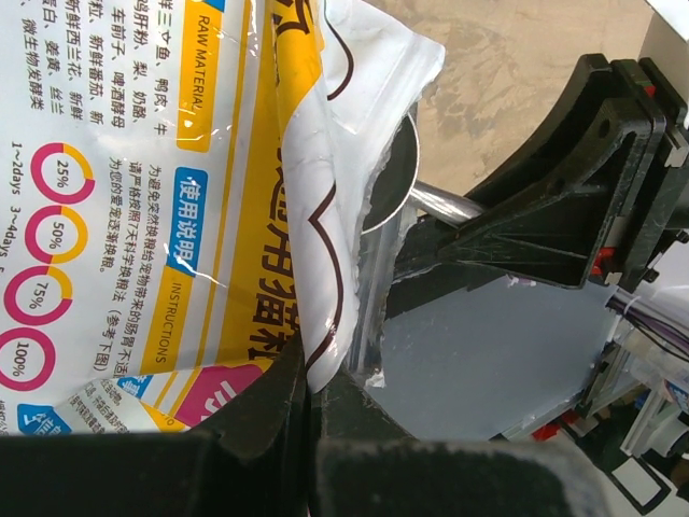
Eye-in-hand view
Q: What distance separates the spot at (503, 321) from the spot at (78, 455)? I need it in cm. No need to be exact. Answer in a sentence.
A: Going straight from the spot at (503, 321) to the spot at (78, 455) covers 67 centimetres.
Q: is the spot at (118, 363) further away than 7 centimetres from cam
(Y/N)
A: Y.
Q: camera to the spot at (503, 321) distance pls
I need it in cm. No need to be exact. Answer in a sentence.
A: Seen from the camera, the spot at (503, 321) lies at a depth of 65 centimetres.
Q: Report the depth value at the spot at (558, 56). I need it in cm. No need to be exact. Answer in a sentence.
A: The spot at (558, 56) lies at roughly 46 centimetres from the camera.
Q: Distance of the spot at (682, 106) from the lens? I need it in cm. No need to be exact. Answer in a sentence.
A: The estimated depth of the spot at (682, 106) from the camera is 19 centimetres.
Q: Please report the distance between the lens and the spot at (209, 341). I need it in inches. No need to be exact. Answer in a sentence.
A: In camera coordinates, the spot at (209, 341) has a depth of 6 inches.
